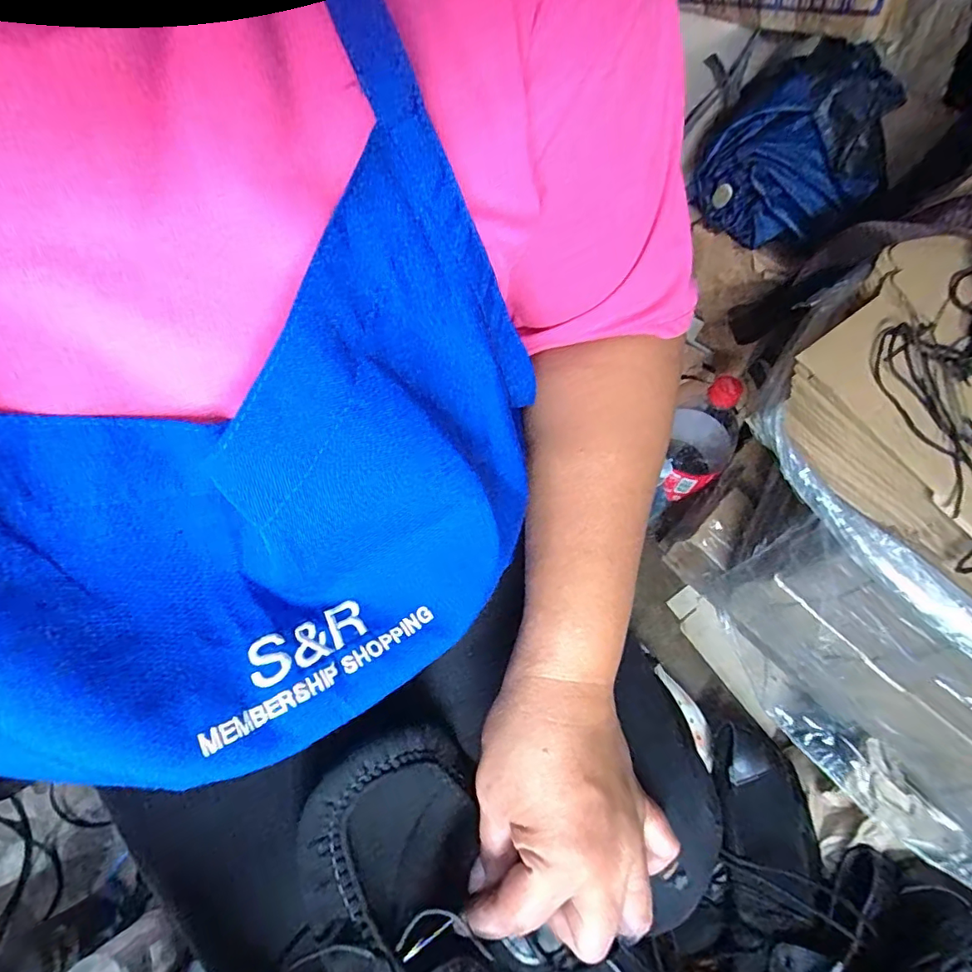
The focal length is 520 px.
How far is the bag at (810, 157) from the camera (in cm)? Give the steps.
Edges: (689, 180), (887, 180)
Actual size ~ 17.3 cm
Size in pixels = 887 - 689 = 198 px
Distance from the camera = focal length * actual size / size in pixels = 520 * 17.3 / 198 = 45.4 cm
